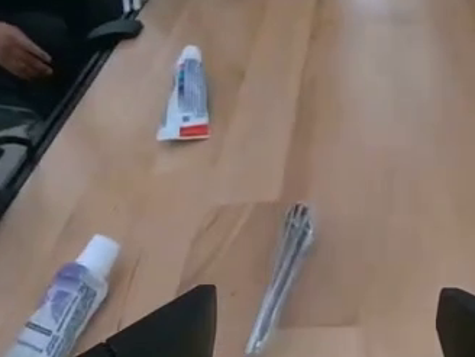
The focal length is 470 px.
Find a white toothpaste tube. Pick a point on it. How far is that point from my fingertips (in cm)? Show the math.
Where the fingertips would meet: pixel (336, 304), depth ≈ 10.9 cm
White toothpaste tube: pixel (78, 290), depth ≈ 22.8 cm
Forward = object depth − fingertip depth = 22.8 − 10.9 = 11.9 cm
Right of the fingertips ≈ -11.3 cm
Down from the fingertips ≈ 1.4 cm
Total distance = √(forward² + right² + down²) = √(11.9² + (-11.3)² + 1.4²) = 16.5 cm
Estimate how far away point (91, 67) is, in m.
0.441
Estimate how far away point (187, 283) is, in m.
0.242
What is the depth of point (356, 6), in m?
0.399
